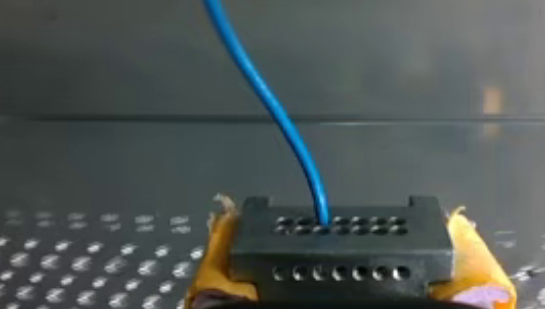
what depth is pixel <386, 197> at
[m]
Approximately 0.281 m.

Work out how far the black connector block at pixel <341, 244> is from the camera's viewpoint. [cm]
11.4 cm from the camera.

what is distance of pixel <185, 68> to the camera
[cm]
30.0 cm.

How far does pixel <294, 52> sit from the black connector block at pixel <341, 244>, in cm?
The distance is about 17.8 cm.

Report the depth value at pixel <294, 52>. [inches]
That's 11.0 in.

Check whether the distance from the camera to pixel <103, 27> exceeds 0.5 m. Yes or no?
No

